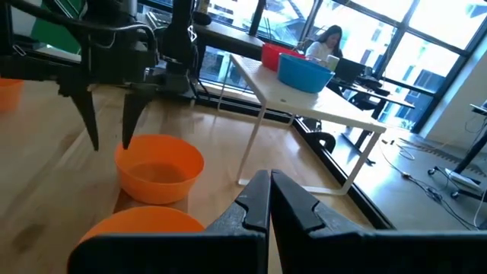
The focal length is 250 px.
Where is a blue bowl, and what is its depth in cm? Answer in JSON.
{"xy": [307, 76], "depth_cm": 46.4}
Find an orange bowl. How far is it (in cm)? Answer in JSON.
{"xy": [161, 163], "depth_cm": 39.6}
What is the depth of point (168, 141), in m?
0.393
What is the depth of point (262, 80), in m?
0.455
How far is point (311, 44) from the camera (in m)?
3.067
